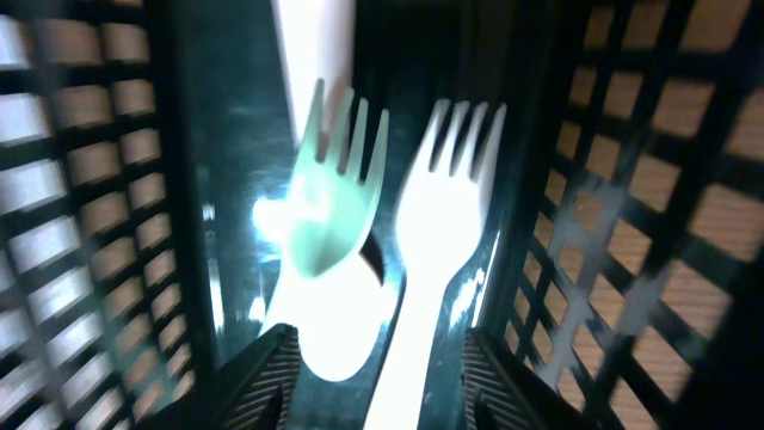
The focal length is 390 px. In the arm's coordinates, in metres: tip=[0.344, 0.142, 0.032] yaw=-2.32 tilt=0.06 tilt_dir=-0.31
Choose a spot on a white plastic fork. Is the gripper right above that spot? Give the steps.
White plastic fork: at (444, 202)
Where the gripper would land: (381, 281)
Gap right in the picture ~ 0.018 m
Gap up in the picture ~ 0.029 m
Picture right, in the arm's axes = (cos(yaw), sin(yaw)) = (cos(-2.32), sin(-2.32)) = (-0.681, -0.732)
Picture up, in the arm's axes = (-sin(yaw), cos(yaw)) = (0.732, -0.681)
Move = gap right * picture right + gap up * picture up = 0.018 * (-0.681, -0.732) + 0.029 * (0.732, -0.681) = (0.009, -0.033) m
Target = tip + move = (0.344, 0.142) + (0.009, -0.033) = (0.353, 0.109) m
Length of the move = sqrt(0.009**2 + (-0.033)**2) = 0.034 m
Lined up (within 0.02 m)? 0.034 >= 0.02, so no
